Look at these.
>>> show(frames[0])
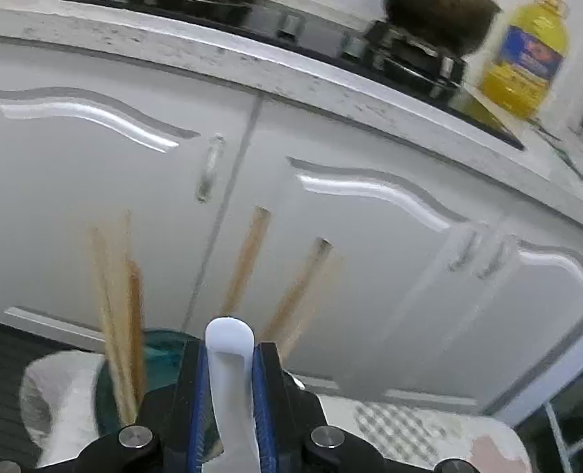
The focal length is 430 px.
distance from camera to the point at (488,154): 56.1 cm
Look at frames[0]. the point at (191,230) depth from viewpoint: 65.1 cm
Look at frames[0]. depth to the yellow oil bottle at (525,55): 88.3 cm
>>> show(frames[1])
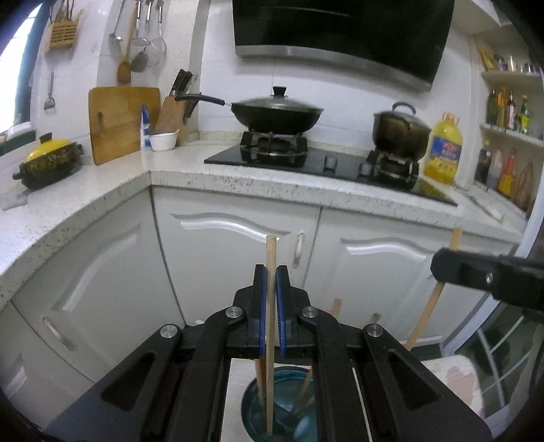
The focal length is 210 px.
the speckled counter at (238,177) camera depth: 43.5 cm
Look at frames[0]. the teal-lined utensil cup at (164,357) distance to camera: 28.9 cm
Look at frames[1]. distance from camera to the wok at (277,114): 55.5 cm
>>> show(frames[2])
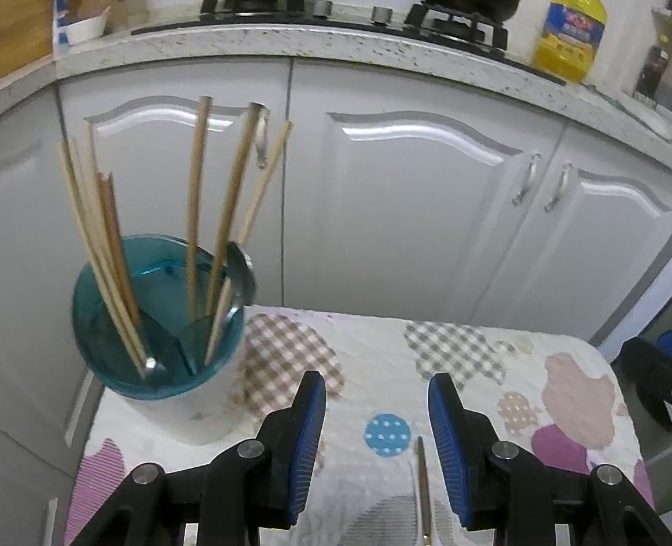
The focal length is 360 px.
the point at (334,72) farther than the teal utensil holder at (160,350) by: 22.0 cm
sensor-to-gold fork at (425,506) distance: 23.8 cm
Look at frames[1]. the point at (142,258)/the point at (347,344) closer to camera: the point at (347,344)
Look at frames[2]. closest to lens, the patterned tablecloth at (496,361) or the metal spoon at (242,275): the metal spoon
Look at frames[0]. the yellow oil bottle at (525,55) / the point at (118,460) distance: 113.9 cm
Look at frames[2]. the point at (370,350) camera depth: 35.3 cm
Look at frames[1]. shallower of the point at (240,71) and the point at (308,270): the point at (308,270)
